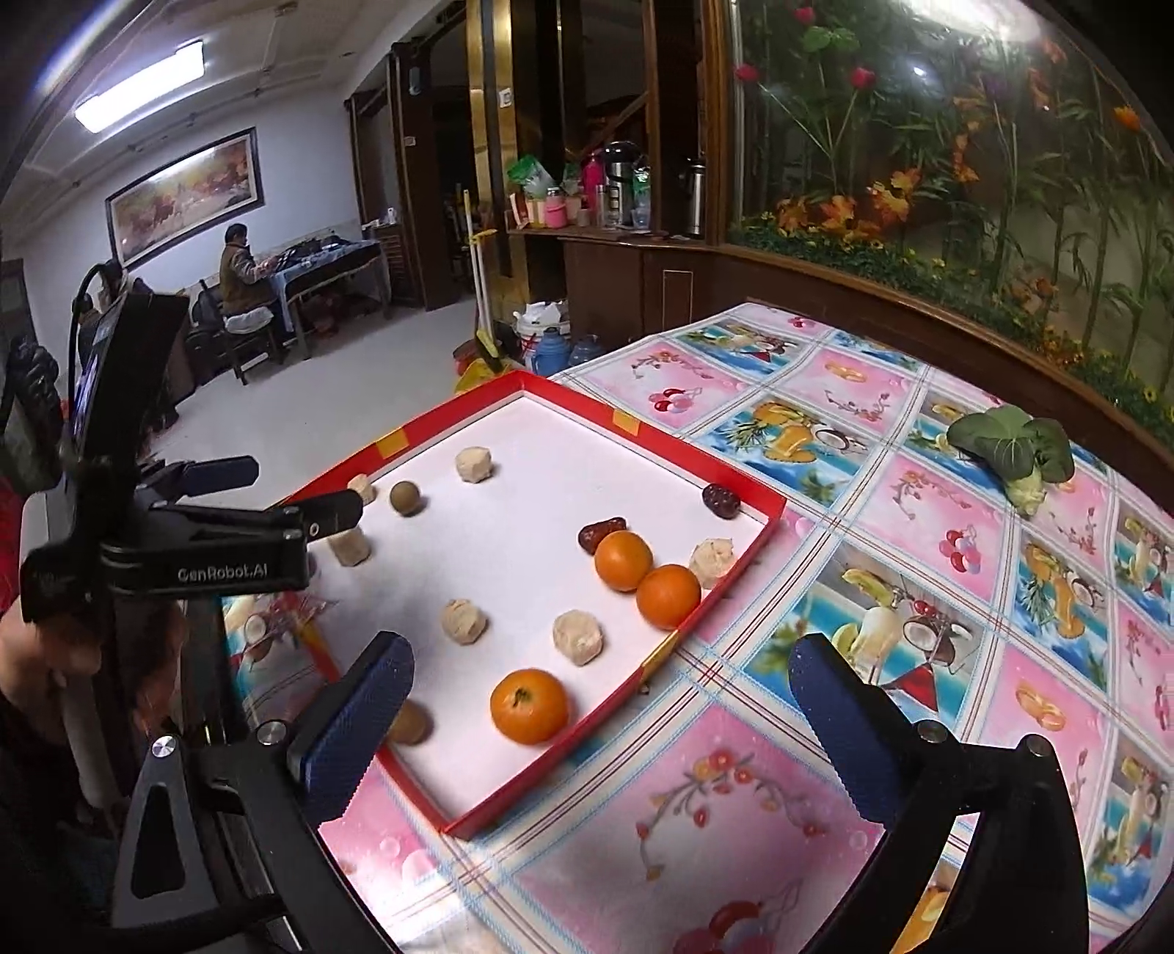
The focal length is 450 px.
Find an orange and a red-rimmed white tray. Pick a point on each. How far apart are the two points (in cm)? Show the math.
Orange: pixel (621, 558), depth ~ 23.7 cm
Red-rimmed white tray: pixel (577, 461), depth ~ 33.7 cm
Difference in the image plane ~ 6.6 cm
Depth difference = 33.7 - 23.7 = 10.0 cm
Total distance = sqrt(difference in the image plane**2 + depth difference**2) = sqrt(6.6**2 + 10.0**2) = 12.0 cm
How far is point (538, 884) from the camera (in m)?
0.136
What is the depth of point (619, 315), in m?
1.554
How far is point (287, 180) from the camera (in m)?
2.714
